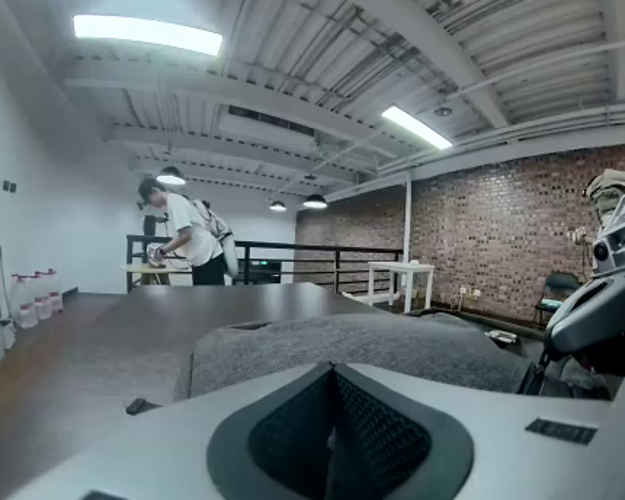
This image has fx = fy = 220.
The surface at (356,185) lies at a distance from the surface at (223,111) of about 3.50 m.
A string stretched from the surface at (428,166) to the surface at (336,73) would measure 2.57 m.
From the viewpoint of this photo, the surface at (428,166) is 3.77 m away.
